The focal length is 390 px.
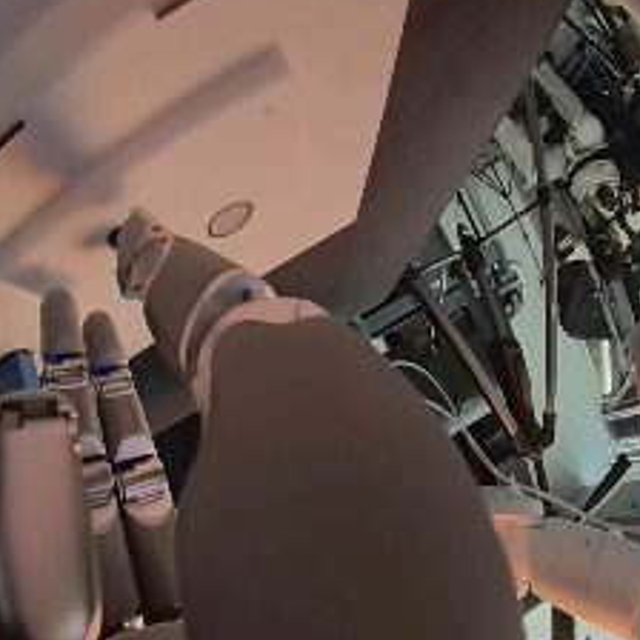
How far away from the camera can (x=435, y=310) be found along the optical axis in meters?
0.67

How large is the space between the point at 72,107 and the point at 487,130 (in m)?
0.27

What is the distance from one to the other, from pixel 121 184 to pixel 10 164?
0.116 ft

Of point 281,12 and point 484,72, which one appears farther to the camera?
point 484,72

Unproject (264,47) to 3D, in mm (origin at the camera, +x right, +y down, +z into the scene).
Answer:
(-13, -65, 106)

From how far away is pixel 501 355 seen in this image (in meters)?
0.76

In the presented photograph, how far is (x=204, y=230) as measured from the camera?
0.16m

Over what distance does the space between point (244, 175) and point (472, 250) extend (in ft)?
2.17

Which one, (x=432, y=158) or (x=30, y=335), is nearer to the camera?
(x=30, y=335)

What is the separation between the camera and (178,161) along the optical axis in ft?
0.38

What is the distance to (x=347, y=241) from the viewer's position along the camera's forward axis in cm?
31.2

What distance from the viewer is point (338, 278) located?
398 mm

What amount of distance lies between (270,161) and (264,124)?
2.2 cm

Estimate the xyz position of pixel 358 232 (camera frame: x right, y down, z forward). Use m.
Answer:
(0.032, -0.055, 0.312)

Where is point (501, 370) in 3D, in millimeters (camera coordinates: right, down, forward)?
(377, 71, 771)

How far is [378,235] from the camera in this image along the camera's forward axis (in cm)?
34.5

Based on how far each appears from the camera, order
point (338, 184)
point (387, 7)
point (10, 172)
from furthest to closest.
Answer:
point (338, 184), point (387, 7), point (10, 172)

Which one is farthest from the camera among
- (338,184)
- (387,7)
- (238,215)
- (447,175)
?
(447,175)

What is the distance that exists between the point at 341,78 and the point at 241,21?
2.14 inches

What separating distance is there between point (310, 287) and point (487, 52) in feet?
0.73

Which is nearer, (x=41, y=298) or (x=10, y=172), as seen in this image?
(x=10, y=172)

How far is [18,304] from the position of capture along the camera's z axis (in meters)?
0.12

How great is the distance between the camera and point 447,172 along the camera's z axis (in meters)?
0.30
